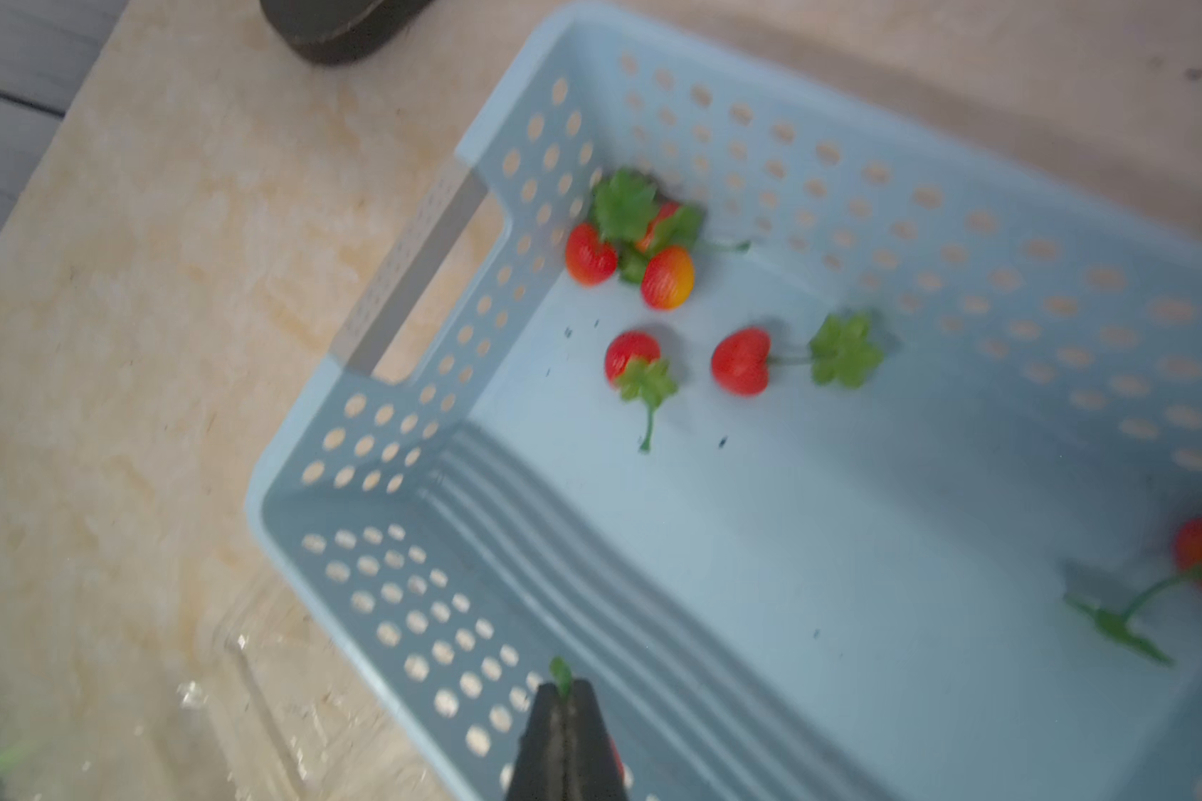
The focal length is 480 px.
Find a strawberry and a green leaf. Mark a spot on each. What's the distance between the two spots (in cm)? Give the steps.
Strawberry: pixel (593, 260), depth ≈ 20.9 cm
Green leaf: pixel (626, 195), depth ≈ 19.5 cm
Difference in the image plane ≈ 2.5 cm
Depth difference = 20.9 - 19.5 = 1.4 cm
Straight-line distance = √(difference in the image plane² + depth difference²) = √(2.5² + 1.4²) = 2.9 cm
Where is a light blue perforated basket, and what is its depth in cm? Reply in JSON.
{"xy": [797, 583], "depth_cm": 18.5}
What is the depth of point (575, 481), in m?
0.218
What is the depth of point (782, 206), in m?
0.171
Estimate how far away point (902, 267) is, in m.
0.158
